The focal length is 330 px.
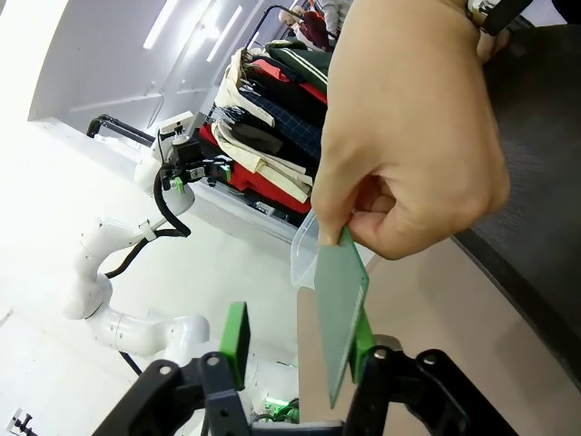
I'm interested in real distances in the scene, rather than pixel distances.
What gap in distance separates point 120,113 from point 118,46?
34.54 inches

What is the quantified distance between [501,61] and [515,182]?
18.4cm

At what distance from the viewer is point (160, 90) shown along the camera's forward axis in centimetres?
361.6

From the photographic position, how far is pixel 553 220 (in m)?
0.227

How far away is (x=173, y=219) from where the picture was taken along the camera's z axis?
0.685 m

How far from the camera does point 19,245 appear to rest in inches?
73.85

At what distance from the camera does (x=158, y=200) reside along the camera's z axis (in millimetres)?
669

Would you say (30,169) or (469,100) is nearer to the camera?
(469,100)

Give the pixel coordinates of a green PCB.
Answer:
[340,304]

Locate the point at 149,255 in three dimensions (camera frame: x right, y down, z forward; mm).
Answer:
(-863, 182, 1874)

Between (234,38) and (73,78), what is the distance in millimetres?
4221

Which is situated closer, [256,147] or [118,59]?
[256,147]

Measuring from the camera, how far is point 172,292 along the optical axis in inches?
77.14

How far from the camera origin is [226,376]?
0.311 feet

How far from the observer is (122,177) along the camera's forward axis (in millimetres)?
1669

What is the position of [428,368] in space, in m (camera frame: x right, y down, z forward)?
(0.046, 0.048, 0.096)

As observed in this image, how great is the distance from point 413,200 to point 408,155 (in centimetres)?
1.9

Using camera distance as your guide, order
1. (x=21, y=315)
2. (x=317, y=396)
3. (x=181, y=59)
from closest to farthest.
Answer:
1. (x=317, y=396)
2. (x=21, y=315)
3. (x=181, y=59)
